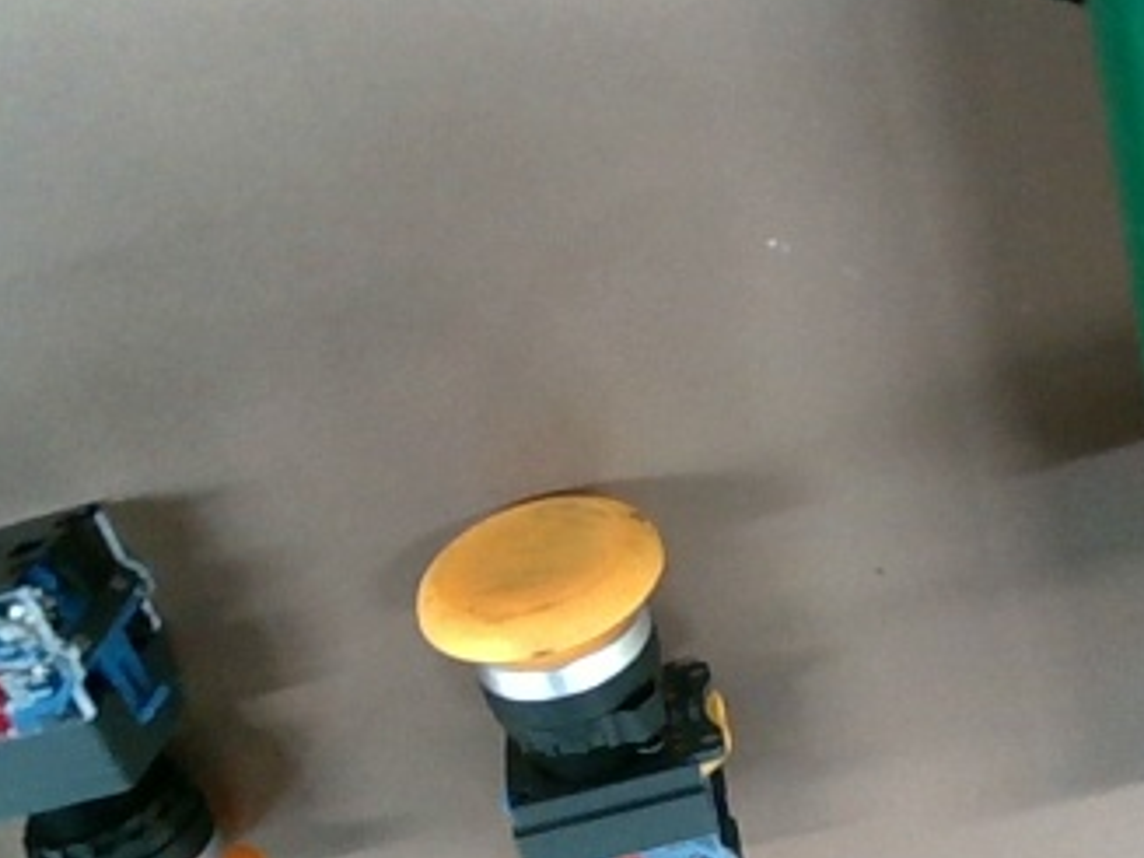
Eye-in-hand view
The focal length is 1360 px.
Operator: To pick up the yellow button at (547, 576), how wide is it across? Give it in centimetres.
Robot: About 3.8 centimetres.
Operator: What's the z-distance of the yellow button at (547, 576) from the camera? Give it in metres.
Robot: About 0.205 metres.
